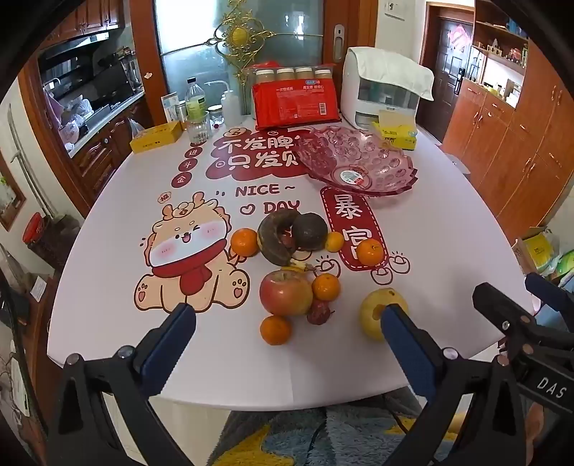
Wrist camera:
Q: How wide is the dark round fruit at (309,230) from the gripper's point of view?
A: 5.5 centimetres
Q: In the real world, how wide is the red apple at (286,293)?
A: 6.4 centimetres
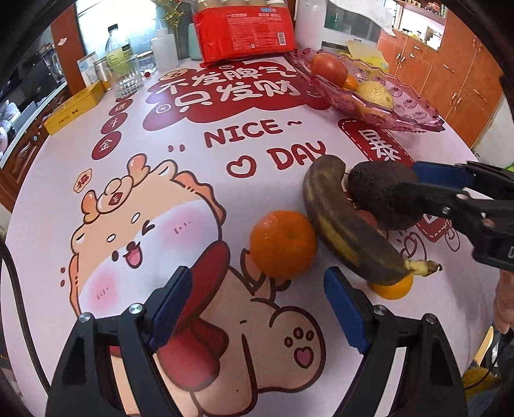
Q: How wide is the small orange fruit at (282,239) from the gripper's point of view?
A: 4.2 centimetres
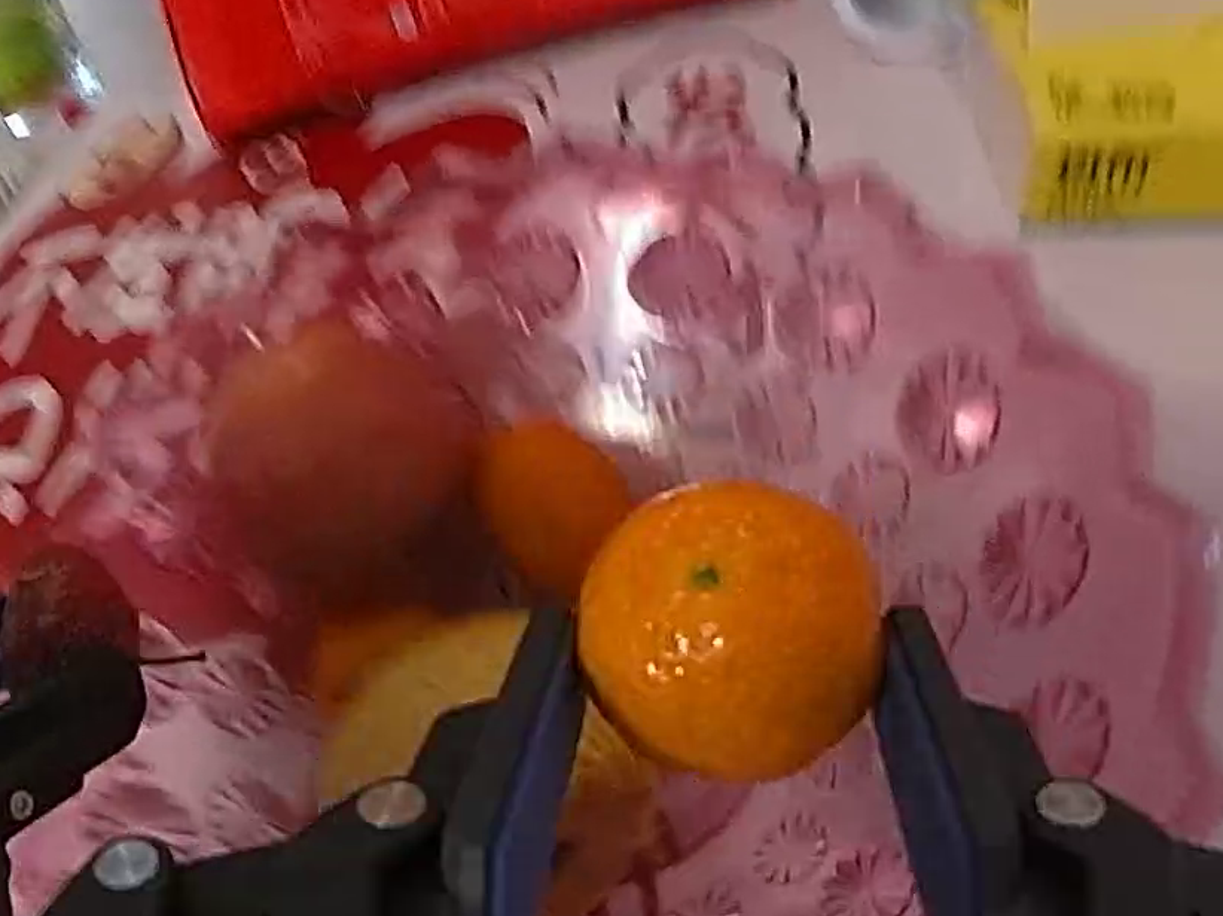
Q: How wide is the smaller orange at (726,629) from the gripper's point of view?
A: 3.6 centimetres
